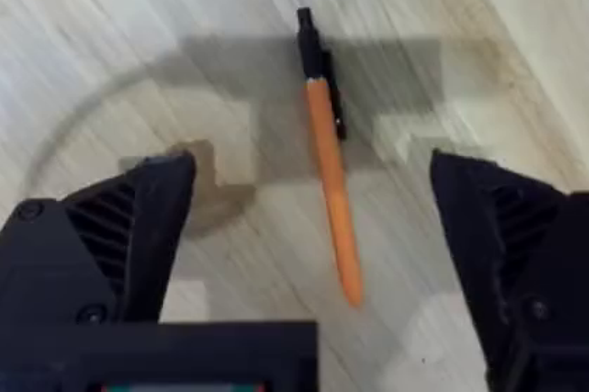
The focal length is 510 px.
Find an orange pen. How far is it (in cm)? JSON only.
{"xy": [324, 101], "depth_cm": 24.0}
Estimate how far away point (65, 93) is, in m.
0.23
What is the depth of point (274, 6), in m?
0.24
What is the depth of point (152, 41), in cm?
23.6
